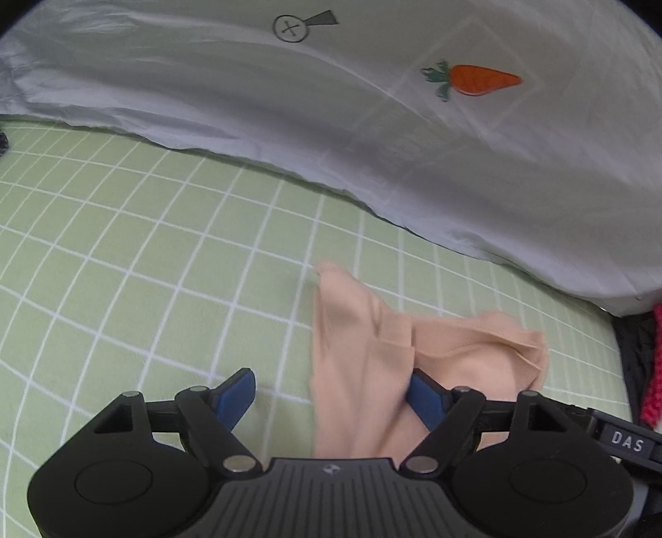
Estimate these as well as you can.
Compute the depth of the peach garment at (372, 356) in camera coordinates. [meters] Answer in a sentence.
In this image, the depth of the peach garment at (372, 356) is roughly 0.167 meters.
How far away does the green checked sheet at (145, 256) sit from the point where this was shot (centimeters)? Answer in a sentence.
The camera sees the green checked sheet at (145, 256) at a depth of 18.0 centimeters.
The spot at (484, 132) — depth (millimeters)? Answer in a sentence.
The spot at (484, 132) appears at a camera distance of 194 millimeters.
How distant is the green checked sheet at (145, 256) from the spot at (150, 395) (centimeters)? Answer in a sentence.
The Euclidean distance from the spot at (150, 395) to the green checked sheet at (145, 256) measures 9.3 centimeters.
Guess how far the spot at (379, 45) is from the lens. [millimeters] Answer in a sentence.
The camera sees the spot at (379, 45) at a depth of 158 millimeters.
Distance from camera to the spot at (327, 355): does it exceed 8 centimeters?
yes
